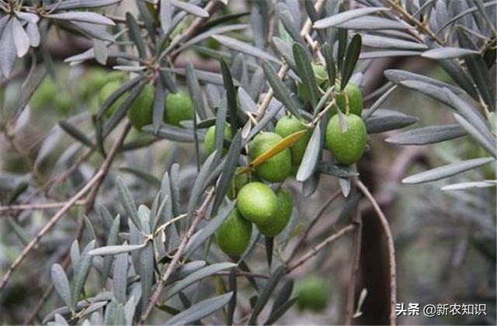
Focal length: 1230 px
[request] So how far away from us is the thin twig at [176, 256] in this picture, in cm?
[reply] 58.5 cm
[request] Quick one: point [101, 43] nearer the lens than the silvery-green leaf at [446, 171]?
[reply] no
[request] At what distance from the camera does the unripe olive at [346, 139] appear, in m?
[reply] 0.596 m
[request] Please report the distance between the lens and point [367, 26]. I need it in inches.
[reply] 23.8 in
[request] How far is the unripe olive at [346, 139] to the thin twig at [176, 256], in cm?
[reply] 10.0 cm
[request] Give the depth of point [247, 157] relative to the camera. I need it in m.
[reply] 0.623 m
